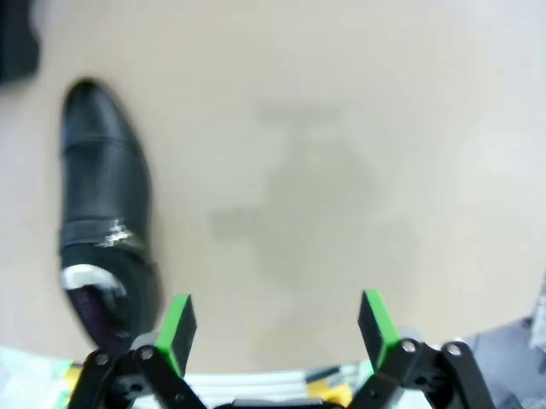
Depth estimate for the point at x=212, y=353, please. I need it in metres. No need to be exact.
0.35 metres
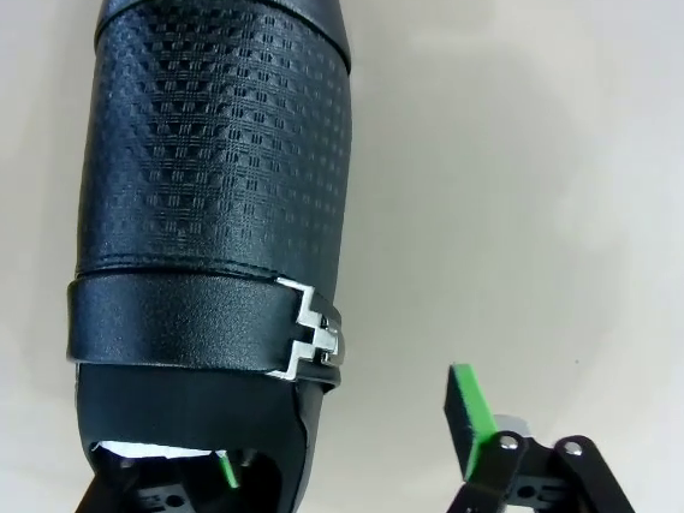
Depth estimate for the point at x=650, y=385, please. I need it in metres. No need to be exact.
0.23 metres
